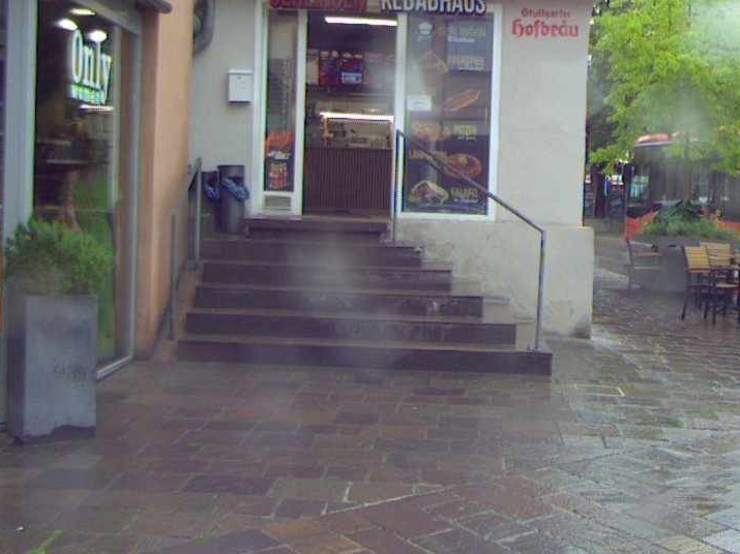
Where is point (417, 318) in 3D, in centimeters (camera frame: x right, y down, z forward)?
(40, 33, 849)

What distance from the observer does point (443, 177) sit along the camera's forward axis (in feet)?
34.3

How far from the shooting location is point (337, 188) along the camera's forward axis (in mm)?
14213

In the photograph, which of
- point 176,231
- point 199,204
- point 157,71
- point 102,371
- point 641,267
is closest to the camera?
point 102,371

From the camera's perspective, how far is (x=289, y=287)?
347 inches

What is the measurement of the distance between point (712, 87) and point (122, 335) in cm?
1094

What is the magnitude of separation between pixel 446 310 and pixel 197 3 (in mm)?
4171

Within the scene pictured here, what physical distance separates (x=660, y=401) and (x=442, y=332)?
6.49ft

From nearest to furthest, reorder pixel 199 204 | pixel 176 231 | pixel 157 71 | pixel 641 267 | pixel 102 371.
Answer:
1. pixel 102 371
2. pixel 157 71
3. pixel 176 231
4. pixel 199 204
5. pixel 641 267

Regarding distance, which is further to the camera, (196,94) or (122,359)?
(196,94)

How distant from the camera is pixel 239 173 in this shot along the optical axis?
10.5 metres

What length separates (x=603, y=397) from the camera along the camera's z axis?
7248 millimetres

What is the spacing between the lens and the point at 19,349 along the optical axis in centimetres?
579

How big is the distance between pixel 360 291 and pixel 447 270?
6.03 ft

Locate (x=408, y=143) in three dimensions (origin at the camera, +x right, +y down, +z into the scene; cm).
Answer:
(39, -131, 1027)

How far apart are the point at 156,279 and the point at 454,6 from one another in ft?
13.3

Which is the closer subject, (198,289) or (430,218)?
(198,289)

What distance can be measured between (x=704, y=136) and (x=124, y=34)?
9834mm

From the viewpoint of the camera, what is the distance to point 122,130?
8175mm

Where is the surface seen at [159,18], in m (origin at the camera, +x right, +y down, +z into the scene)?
(-1.70, -2.04, 8.37)

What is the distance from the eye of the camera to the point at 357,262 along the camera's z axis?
9319 mm

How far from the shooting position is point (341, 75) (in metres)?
14.5
